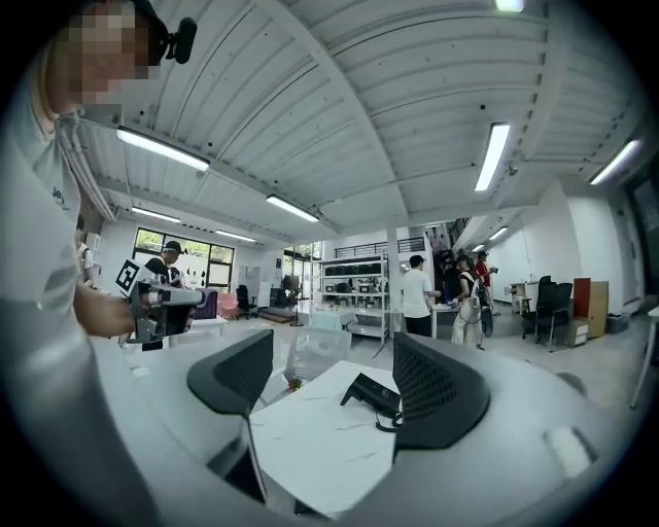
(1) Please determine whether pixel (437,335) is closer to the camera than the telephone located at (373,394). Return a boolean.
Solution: False
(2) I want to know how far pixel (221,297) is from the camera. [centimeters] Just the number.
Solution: 437.3
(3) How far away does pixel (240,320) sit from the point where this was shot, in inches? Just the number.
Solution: 173.8
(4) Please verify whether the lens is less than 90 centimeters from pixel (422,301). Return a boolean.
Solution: False
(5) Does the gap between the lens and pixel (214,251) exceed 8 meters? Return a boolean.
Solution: False
